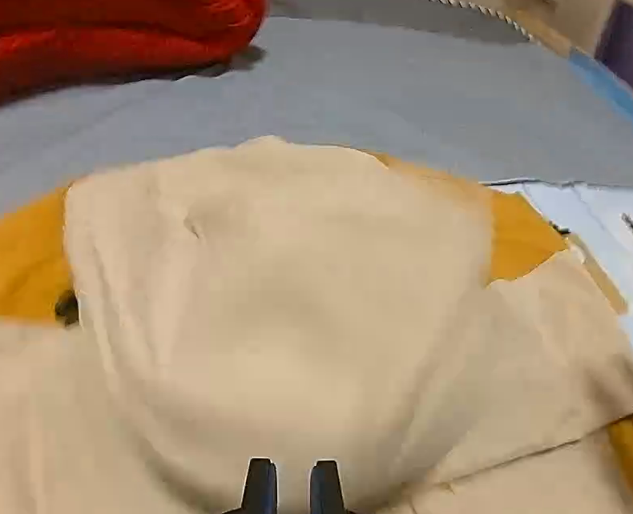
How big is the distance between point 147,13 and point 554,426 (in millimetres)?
601

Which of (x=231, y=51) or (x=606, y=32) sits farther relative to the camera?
(x=606, y=32)

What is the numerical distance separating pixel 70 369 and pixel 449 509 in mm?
250

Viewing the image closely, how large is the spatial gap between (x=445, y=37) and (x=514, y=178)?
51.6 cm

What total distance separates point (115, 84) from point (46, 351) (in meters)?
0.420

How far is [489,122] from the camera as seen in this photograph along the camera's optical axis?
66.1 centimetres

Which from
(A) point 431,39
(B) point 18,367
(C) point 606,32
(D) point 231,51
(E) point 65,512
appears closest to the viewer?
(E) point 65,512

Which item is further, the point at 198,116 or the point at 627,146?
the point at 627,146

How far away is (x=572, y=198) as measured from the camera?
1.849ft

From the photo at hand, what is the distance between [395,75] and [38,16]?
0.499m

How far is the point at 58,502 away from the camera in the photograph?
22.2 centimetres

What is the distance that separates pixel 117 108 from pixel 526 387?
51.1 centimetres

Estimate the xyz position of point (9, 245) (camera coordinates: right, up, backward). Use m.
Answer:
(-0.231, 0.018, -0.325)

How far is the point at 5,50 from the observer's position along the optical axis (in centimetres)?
47.3

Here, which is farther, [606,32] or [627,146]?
[606,32]

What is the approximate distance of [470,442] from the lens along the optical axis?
0.949 feet

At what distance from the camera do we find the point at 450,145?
0.582 metres

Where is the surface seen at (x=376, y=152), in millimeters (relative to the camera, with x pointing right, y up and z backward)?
(66, 116, -536)

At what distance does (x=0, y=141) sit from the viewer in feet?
1.523

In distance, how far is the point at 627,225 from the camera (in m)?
0.555

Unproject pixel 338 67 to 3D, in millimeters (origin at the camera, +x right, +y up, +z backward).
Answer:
(34, 281, -693)

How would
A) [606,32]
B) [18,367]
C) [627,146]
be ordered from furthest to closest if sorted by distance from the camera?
[606,32] → [627,146] → [18,367]

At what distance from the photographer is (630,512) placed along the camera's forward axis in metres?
0.269
